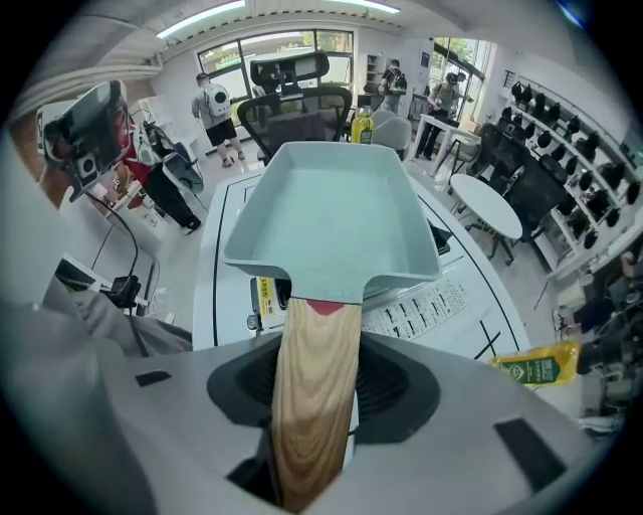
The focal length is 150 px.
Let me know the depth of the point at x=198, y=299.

Maybe 0.24 m.

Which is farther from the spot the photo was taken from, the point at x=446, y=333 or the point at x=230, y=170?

The point at x=230, y=170 is deeper.

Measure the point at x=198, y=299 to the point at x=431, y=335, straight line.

Approximately 0.40 m.

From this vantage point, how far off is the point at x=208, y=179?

2.10 m from the camera.

